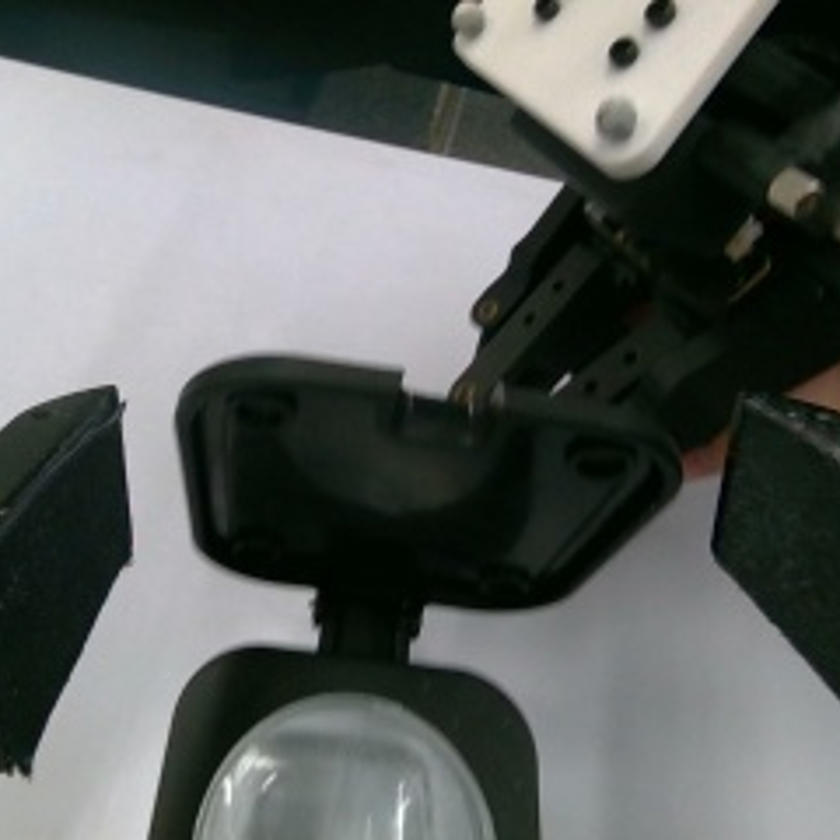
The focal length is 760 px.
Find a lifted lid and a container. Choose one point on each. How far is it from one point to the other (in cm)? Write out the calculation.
Lifted lid: pixel (418, 474), depth ≈ 11.3 cm
Container: pixel (341, 771), depth ≈ 14.5 cm
Difference across the image ≈ 6.1 cm
Depth difference = 14.5 - 11.3 = 3.2 cm
Total distance = sqrt(difference across the image^2 + depth difference^2) = sqrt(6.1^2 + 3.2^2) = 6.9 cm
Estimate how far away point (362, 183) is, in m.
0.344
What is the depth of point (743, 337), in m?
0.145
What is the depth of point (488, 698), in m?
0.154
